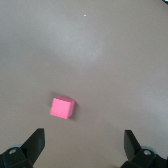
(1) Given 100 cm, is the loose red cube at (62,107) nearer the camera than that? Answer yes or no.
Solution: Yes.
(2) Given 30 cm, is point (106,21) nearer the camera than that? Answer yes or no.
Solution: No.
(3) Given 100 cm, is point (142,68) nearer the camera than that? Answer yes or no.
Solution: Yes.
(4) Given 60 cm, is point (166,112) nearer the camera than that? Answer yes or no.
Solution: Yes.
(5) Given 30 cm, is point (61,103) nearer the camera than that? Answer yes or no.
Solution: No.
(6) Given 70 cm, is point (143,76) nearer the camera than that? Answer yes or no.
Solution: Yes.
